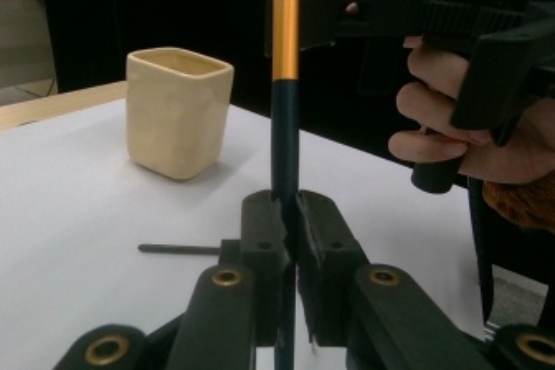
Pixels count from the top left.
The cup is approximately 9.3 centimetres in width.
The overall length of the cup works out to 13.9 centimetres.
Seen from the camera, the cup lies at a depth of 30.7 centimetres.
